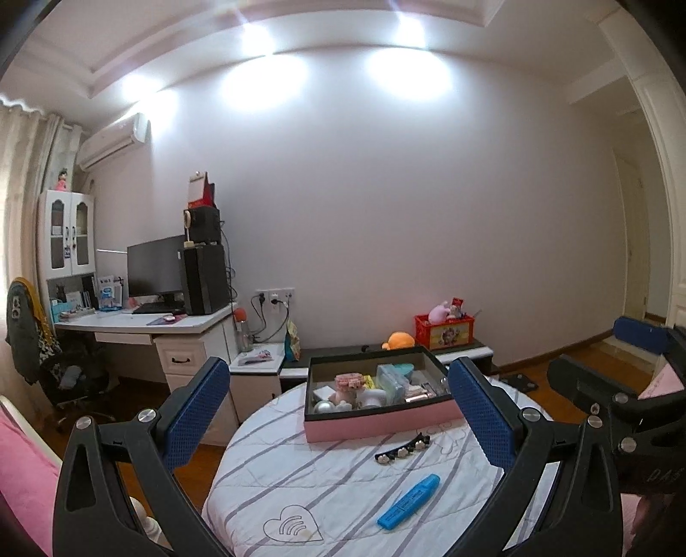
The front-to-back separation from the blue highlighter at (409, 501) back to the desk at (141, 325) is 0.87 m.
From the viewpoint of this photo, the round table at (300, 492) is 0.26 m away.
The estimated depth of the pink box at (377, 422) from the camera is 0.38 m.
